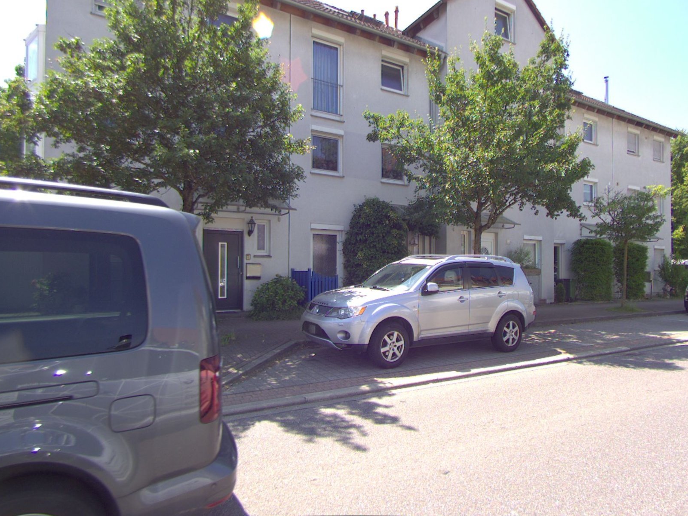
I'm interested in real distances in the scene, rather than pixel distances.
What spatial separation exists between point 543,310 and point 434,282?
24.3 ft

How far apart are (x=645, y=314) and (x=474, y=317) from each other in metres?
9.08

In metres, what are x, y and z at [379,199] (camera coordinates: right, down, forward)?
(1.02, -1.61, 12.05)

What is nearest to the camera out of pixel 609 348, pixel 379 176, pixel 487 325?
pixel 487 325

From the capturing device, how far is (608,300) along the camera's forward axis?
16.0 m

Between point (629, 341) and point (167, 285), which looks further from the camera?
point (629, 341)

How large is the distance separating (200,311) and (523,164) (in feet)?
24.3

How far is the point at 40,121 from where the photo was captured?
5.90 m

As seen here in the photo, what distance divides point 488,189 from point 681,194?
39.5 m

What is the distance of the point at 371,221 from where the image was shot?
1188 cm

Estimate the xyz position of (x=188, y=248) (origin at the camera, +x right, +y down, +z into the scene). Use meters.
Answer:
(-0.76, -0.04, 2.09)

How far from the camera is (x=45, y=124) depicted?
228 inches

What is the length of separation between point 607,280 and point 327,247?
574 inches

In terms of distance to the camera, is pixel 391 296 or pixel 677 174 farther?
pixel 677 174

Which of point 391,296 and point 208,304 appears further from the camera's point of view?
point 391,296

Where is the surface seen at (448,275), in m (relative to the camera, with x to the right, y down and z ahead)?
(1.88, 0.30, 7.53)

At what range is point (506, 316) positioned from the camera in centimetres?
765

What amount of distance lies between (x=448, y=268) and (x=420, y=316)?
1.35 meters

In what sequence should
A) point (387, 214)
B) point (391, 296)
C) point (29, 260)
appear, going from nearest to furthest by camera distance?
point (29, 260) → point (391, 296) → point (387, 214)

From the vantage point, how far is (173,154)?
546cm

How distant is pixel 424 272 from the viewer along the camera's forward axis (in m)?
6.73

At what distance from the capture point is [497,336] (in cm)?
757

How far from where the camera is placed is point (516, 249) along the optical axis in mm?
15025
